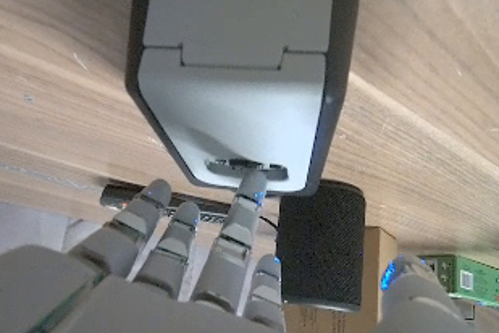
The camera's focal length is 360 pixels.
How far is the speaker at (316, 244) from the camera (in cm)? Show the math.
True size ≈ 7.4 cm
Opposite edges: (276, 243), (362, 246)
Apparent size = √((362 - 276)² + (246 - 243)²) = 86 px
Depth = focal length · true size / apparent size = 360 · 7.4 / 86 = 31.0 cm
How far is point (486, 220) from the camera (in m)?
0.363
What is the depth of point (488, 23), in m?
0.137
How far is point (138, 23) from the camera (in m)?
0.140
